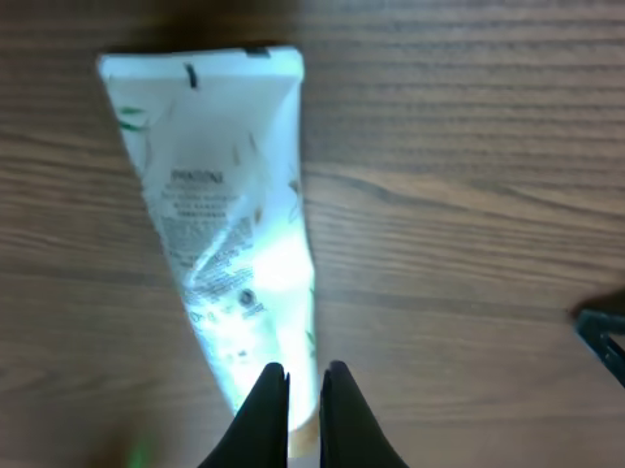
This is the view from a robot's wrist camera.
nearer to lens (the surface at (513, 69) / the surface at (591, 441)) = surface at (513, 69)
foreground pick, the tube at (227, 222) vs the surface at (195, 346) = tube at (227, 222)
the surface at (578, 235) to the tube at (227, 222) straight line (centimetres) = 17.0
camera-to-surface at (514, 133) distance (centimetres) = 17.6
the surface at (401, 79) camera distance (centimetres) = 16.1
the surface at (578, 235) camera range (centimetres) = 21.0
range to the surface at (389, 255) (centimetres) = 21.3
